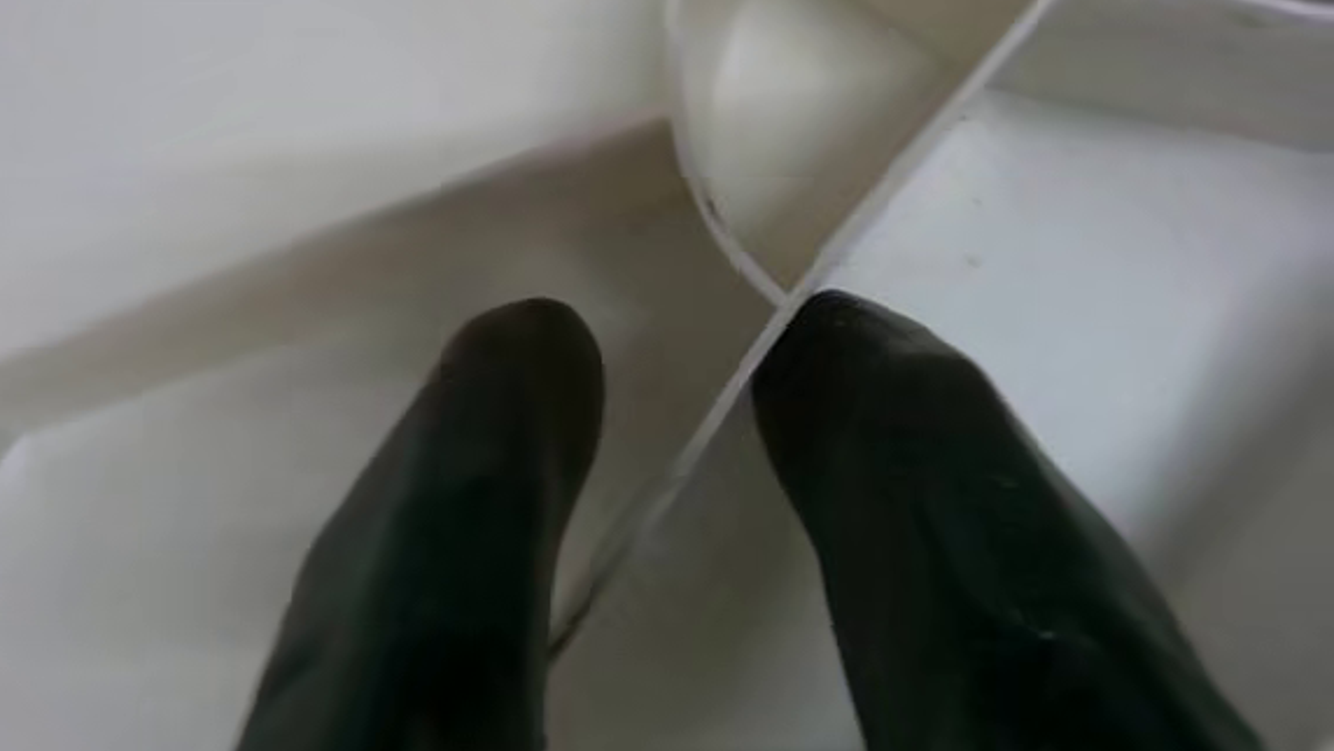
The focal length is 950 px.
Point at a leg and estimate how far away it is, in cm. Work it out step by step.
Pixel: (887, 430)
Endpoints: (859, 710), (1116, 536)
Size in the image = √((1116 - 859)² + (710 - 536)²) = 310 px
Actual size ≈ 2.2 cm
Distance = focal length × actual size / size in the image = 950 × 2.2 / 310 = 6.7 cm
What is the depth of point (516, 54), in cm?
11.8
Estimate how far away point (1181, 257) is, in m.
0.105
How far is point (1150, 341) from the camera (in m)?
0.103
